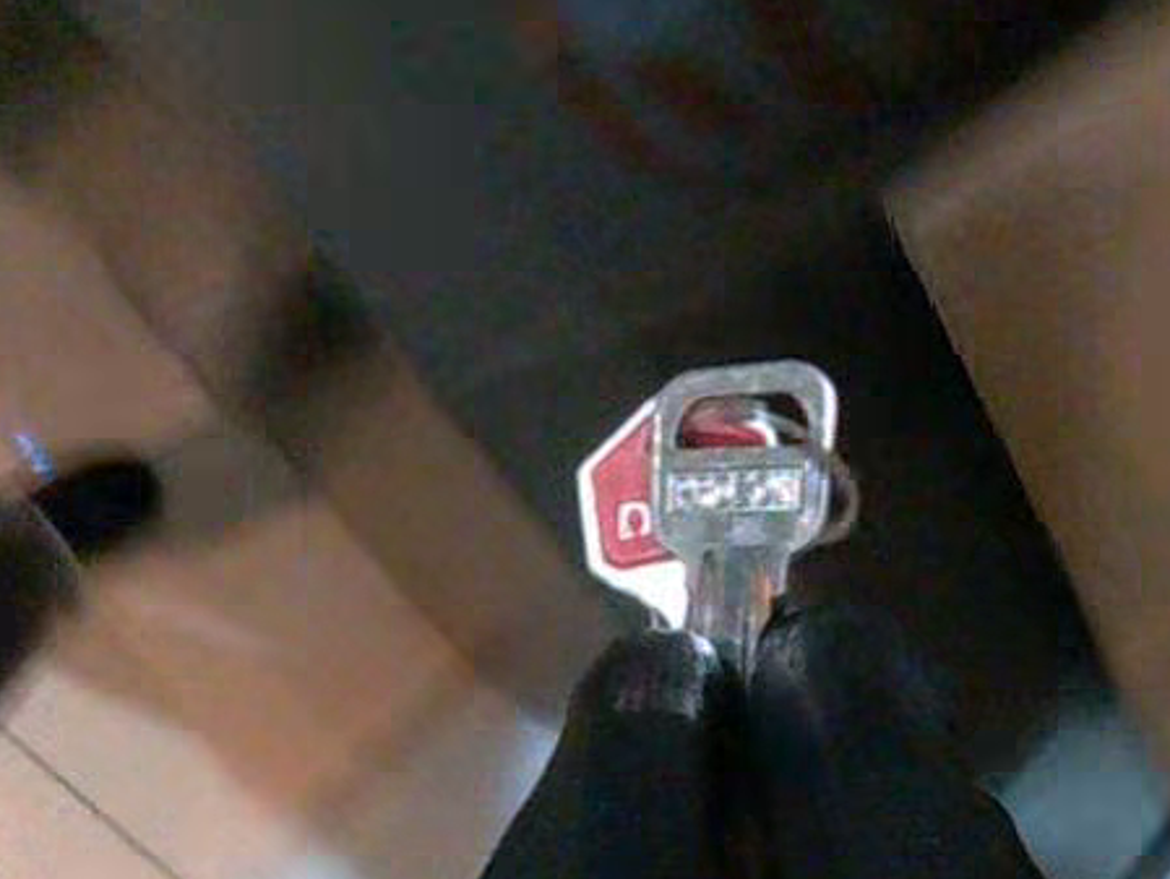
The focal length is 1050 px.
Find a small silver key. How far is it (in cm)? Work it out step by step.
Pixel: (736, 509)
Opposite edges: (657, 511), (826, 518)
Apparent size = √((826 − 657)² + (518 − 511)²) = 169 px
Physical size ≈ 1.7 cm
Depth = focal length × physical size / apparent size = 1050 × 1.7 / 169 = 10.6 cm
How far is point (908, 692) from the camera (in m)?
0.077
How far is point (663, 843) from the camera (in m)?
0.065
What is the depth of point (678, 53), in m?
0.185
